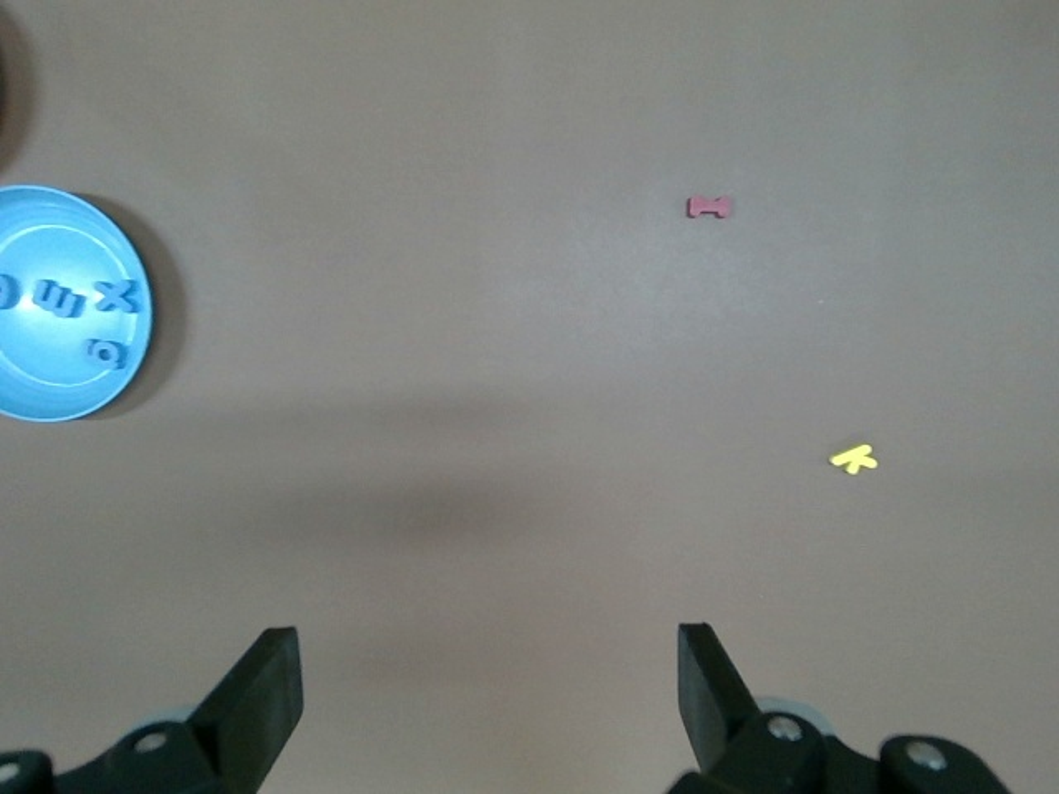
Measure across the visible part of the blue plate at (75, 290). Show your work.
Physical size ≈ 18.2 cm
Edge pixels: (76, 197), (76, 417)
Size in the image = 417 - 197 = 220 px
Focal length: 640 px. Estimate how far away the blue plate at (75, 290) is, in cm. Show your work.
Distance from the camera = focal length · physical size / size in the image = 640 · 18.2 / 220 = 52.9 cm
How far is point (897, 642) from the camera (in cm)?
56.5
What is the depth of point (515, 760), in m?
0.60
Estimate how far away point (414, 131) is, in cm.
52.4
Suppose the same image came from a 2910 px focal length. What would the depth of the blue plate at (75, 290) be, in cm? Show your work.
Distance from the camera = focal length · physical size / size in the image = 2910 · 18.2 / 220 = 240.7 cm
